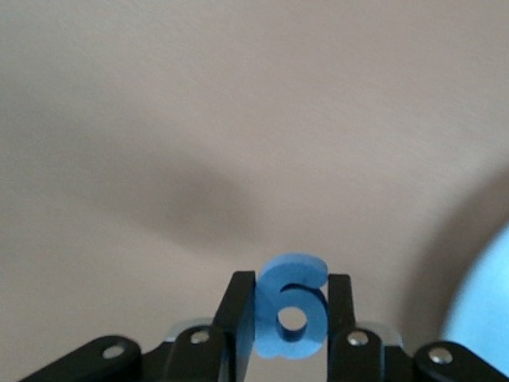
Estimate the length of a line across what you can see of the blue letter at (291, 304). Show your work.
Physical size: about 3.3 cm
Edge pixels: (290, 359), (292, 254)
Apparent size = sqrt((292 - 290)^2 + (359 - 254)^2) = 105 px
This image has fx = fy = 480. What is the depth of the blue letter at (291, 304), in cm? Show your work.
Distance from the camera = focal length * physical size / apparent size = 480 * 3.3 / 105 = 15.1 cm
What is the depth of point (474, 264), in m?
0.234
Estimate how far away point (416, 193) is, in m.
0.227
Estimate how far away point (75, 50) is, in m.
0.199
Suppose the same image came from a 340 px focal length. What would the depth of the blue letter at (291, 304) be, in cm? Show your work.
Distance from the camera = focal length * physical size / apparent size = 340 * 3.3 / 105 = 10.7 cm
